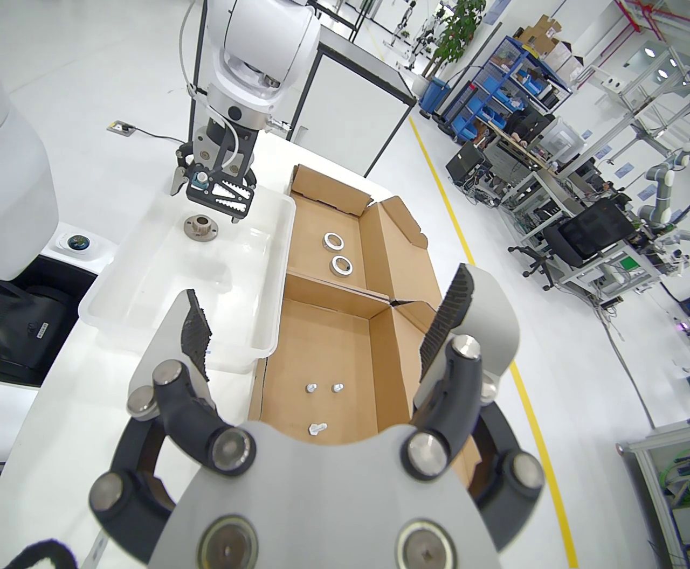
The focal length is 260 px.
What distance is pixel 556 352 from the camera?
2.247 m

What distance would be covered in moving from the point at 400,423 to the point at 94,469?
36.5 cm

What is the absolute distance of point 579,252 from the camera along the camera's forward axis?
9.021 ft

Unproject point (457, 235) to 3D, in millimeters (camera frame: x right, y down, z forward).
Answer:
(1312, -413, 2693)

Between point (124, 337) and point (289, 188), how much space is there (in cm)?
46.3

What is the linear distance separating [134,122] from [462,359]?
2.048 metres

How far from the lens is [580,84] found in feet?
14.750

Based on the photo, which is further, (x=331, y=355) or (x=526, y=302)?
(x=526, y=302)

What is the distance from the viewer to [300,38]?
0.817 ft

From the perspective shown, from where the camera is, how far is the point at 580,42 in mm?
3960

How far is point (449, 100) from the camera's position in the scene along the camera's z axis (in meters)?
5.012

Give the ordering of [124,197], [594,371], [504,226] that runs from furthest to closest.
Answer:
[504,226]
[594,371]
[124,197]

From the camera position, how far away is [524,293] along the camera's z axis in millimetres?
2632

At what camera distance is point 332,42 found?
88.7 cm

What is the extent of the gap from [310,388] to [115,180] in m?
1.413

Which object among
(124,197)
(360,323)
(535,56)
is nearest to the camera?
(360,323)

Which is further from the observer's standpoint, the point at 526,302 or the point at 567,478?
the point at 526,302

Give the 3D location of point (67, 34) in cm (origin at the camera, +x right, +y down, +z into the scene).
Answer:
(-201.7, -183.9, 171.8)

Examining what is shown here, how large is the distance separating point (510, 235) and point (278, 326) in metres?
4.009

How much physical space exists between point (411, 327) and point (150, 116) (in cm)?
197.5

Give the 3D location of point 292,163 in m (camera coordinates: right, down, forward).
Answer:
(-0.115, -0.310, 0.719)

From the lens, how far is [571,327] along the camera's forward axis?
267.0cm

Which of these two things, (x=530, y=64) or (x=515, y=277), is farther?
(x=530, y=64)
